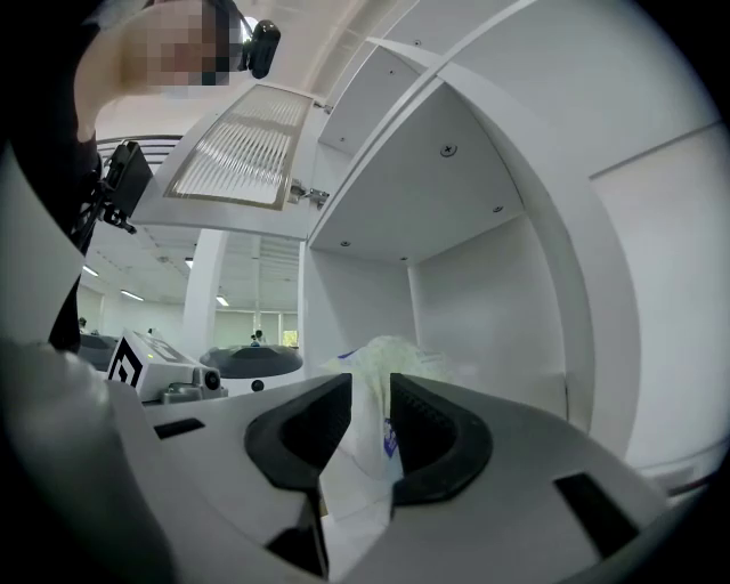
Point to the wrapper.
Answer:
(372, 427)

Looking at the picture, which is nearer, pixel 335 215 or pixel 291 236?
pixel 335 215

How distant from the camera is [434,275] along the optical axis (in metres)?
0.342

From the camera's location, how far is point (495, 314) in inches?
9.38

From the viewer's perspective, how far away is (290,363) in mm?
741

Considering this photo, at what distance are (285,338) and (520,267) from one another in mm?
5900

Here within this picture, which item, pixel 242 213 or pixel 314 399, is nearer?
pixel 314 399

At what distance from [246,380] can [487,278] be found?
0.855m

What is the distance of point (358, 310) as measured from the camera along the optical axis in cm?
28.3

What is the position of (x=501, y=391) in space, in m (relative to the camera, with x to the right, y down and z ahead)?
(0.215, 0.162, 0.213)

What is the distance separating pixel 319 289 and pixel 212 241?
172.1cm

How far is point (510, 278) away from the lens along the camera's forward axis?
22.0cm

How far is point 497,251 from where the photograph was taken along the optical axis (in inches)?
9.32

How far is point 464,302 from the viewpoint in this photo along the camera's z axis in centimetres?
28.5

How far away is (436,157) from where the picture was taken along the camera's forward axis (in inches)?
4.85

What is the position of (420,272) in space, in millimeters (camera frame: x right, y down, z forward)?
(117, -42, 371)

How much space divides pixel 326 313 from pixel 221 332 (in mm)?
5654

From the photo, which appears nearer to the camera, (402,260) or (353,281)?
(353,281)
